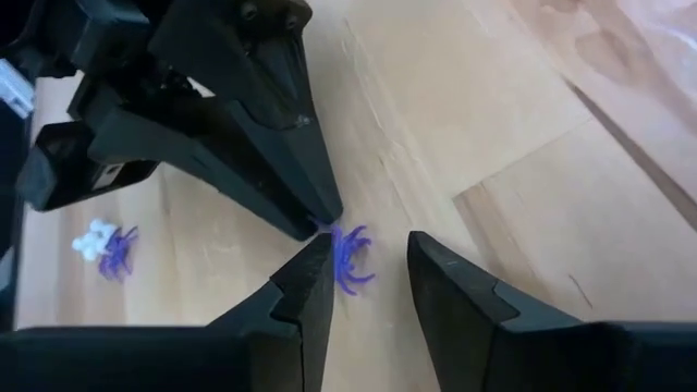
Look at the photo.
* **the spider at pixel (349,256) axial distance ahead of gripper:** 0.014 m
